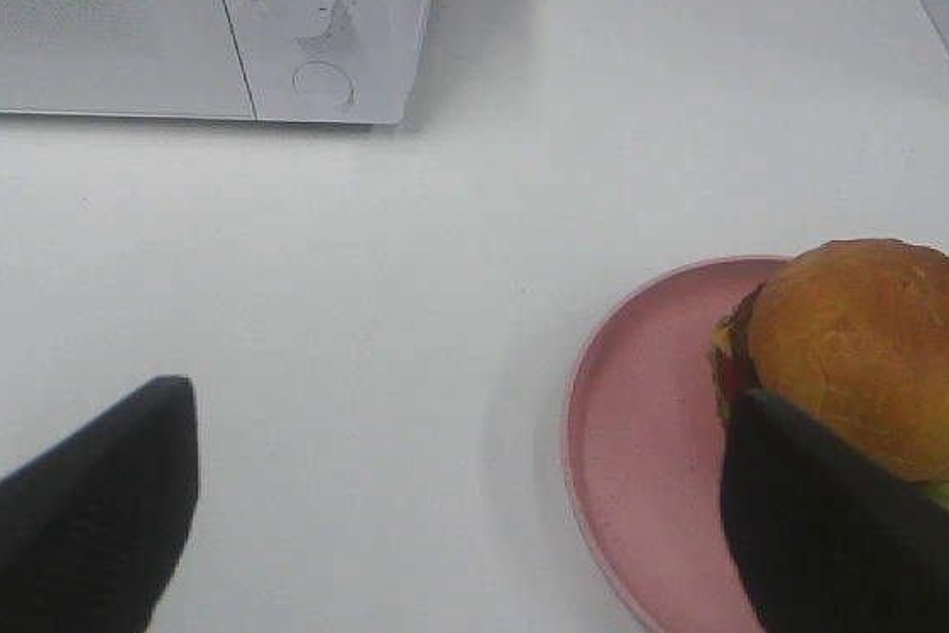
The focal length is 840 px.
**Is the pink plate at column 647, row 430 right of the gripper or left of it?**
right

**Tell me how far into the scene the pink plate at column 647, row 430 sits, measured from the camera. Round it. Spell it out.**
thirty-seven centimetres

